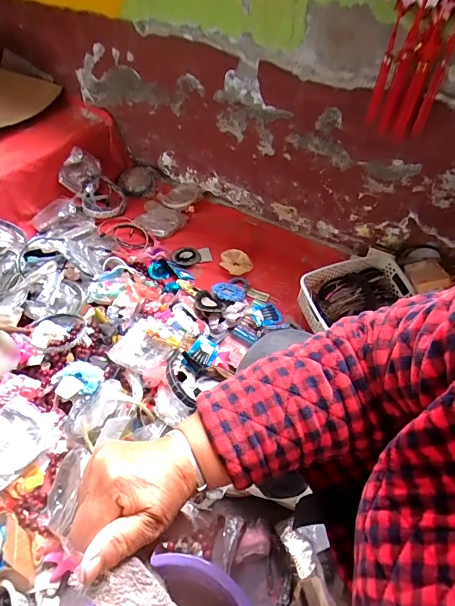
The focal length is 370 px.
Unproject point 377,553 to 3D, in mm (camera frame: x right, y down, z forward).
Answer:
(98, 164, 241)

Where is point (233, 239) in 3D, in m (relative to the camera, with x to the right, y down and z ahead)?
(0.024, -0.245, 1.415)

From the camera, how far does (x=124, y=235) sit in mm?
1299

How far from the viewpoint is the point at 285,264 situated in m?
1.353

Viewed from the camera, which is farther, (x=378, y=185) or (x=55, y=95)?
(x=55, y=95)

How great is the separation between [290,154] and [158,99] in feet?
1.882

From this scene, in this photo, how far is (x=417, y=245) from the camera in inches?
42.90

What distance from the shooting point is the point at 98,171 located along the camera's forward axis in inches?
59.29

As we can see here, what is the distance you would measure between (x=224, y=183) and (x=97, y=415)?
3.262ft

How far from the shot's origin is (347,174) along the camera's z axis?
1101 mm

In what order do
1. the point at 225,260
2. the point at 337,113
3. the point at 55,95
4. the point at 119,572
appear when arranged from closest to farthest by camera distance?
the point at 119,572 → the point at 337,113 → the point at 225,260 → the point at 55,95

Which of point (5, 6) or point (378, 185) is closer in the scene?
point (378, 185)

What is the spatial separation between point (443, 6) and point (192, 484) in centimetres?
86.9

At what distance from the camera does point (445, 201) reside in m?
0.983

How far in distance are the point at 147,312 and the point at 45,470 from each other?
1.418 ft

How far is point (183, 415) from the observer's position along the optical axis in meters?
0.751

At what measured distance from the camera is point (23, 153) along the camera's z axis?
1391 millimetres

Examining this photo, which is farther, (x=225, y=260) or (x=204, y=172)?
(x=204, y=172)

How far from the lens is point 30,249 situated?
1.230 metres

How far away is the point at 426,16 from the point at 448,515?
89.2 cm

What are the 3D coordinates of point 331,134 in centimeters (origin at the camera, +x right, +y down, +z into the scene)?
(30.5, -49.6, 107.9)

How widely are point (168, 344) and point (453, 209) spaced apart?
834 mm

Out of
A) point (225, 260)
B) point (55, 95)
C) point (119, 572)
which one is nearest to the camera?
point (119, 572)
